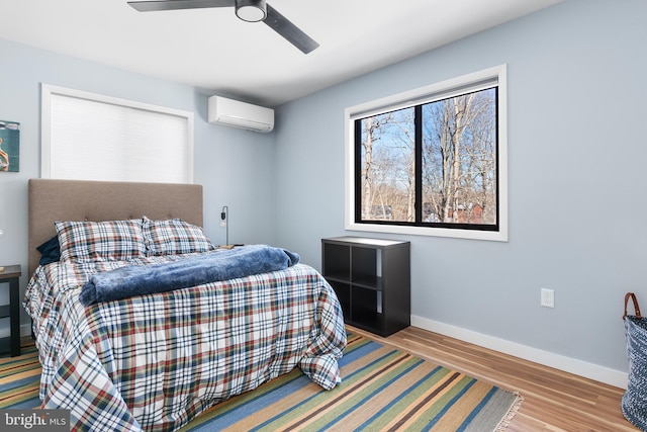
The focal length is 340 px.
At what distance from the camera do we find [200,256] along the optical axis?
2461mm

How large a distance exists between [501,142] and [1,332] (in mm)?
4065

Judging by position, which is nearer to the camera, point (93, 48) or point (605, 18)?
point (605, 18)

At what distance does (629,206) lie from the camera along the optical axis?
76.1 inches

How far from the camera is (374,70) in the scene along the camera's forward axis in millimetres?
3223

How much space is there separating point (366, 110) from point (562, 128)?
1.67 meters

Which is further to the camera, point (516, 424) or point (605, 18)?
point (605, 18)

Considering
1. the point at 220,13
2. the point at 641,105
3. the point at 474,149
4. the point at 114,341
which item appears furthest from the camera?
the point at 474,149

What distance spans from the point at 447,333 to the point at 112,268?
2.54 meters

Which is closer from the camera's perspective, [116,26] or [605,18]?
[605,18]

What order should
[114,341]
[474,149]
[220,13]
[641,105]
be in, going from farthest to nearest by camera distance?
[474,149] > [220,13] > [641,105] > [114,341]

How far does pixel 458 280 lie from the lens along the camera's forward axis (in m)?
2.70

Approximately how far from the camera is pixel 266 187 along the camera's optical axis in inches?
171

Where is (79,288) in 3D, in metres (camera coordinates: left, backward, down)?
(1.22, -1.70, 0.36)

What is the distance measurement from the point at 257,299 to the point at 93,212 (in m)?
2.00

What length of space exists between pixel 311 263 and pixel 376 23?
2502 mm

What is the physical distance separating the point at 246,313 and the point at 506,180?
1967 mm

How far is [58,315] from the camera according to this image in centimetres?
167

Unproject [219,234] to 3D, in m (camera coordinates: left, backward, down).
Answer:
(1.18, -3.90, 0.21)

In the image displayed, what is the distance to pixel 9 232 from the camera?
2.70 meters

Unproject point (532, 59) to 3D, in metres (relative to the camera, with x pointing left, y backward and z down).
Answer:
(-1.40, -2.29, -1.05)

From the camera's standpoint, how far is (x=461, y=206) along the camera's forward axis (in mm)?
2816

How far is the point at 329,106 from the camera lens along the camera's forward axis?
3.69 meters
